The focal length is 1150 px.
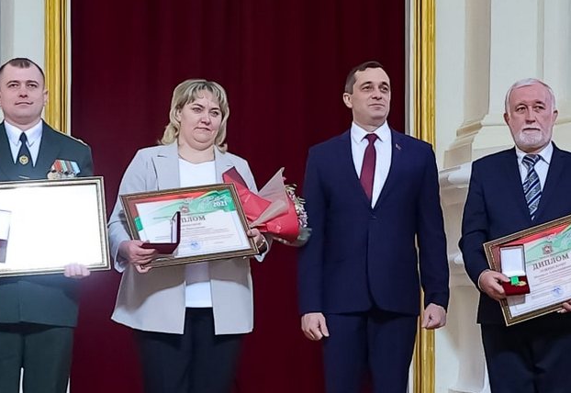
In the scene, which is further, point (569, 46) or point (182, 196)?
point (569, 46)

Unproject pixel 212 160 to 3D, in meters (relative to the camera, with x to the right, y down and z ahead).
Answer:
(-0.23, -0.12, 3.65)

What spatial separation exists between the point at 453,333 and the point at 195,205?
2.80 metres

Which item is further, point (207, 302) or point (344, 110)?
point (344, 110)

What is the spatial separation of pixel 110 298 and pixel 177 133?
220cm

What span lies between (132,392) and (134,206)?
2.50 metres

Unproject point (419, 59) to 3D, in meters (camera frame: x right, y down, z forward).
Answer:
(0.69, -0.71, 5.97)

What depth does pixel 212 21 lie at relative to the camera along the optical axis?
5924 mm

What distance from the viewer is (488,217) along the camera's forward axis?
12.0 feet

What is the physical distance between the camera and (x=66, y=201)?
10.8 feet

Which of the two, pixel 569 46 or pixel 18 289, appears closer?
pixel 18 289

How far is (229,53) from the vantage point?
594 cm

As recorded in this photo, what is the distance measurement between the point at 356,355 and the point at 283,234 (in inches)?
19.5

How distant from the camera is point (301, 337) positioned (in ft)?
19.0

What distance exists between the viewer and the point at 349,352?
3.65 metres

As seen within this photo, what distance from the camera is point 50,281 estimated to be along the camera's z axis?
131 inches

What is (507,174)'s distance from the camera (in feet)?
12.0

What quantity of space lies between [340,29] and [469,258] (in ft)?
8.46

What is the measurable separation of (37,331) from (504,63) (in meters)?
3.17

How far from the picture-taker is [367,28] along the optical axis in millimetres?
6009

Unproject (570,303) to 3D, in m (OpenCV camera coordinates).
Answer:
(0.85, 0.32, 3.43)
